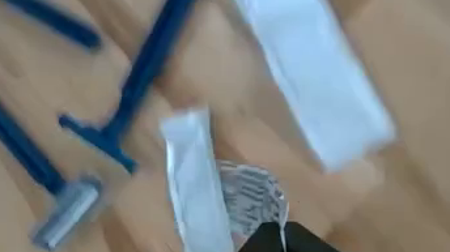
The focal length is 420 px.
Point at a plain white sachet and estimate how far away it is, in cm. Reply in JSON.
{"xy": [322, 80], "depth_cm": 15.1}
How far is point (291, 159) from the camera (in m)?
0.164
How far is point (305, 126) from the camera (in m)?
0.156
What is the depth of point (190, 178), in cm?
17.9
